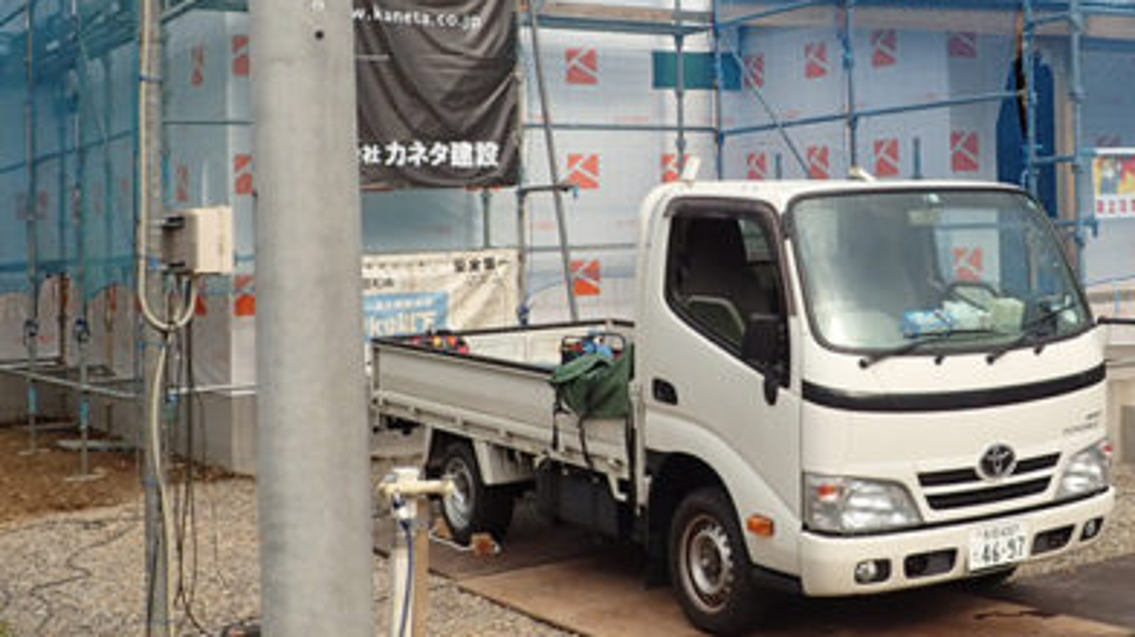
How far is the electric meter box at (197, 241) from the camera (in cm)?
573.8
